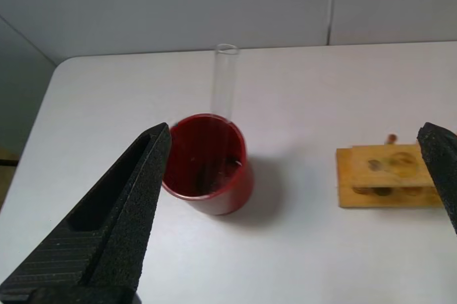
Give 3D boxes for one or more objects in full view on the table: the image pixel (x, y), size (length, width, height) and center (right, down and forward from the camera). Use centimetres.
1. red cup: [208, 168], [8.4, 7.8, 9.4], [-1.5, 2.1, 32.9] cm

